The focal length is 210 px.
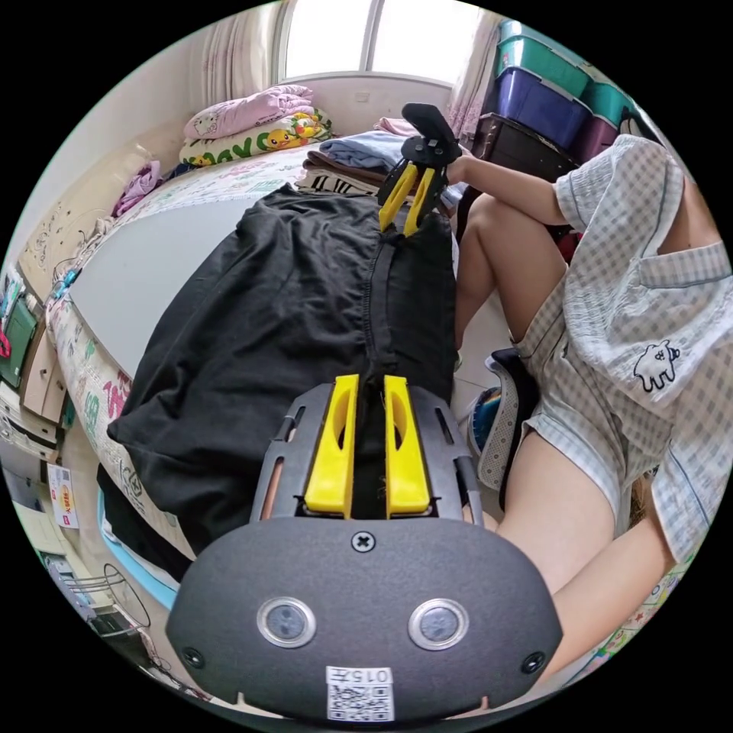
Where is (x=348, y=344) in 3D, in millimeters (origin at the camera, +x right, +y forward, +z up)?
(-19, 189, 25)

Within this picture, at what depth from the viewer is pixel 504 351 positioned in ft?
1.731

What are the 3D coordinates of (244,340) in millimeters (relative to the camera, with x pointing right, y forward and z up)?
(-120, 185, 31)

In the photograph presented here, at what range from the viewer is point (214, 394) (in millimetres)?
161

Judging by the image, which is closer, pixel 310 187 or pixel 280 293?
pixel 280 293

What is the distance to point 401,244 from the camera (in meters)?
0.262

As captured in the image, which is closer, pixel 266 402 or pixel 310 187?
pixel 266 402

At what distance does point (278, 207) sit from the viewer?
28.1 centimetres

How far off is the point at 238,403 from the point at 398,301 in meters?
0.183

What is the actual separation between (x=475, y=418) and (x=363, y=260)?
1.867ft

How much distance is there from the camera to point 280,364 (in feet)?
0.580

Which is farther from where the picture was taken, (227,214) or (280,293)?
(227,214)

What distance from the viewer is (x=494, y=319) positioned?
881mm

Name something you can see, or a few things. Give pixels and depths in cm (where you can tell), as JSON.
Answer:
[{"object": "bed", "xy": [228, 180]}, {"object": "grey board", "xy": [143, 268]}, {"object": "black garment", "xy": [305, 289], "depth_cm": 21.4}]

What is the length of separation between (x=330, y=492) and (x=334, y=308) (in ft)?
0.581

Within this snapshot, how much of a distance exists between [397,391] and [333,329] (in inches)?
4.42

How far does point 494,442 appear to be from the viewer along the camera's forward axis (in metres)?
0.407

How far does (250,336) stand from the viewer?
0.613 ft
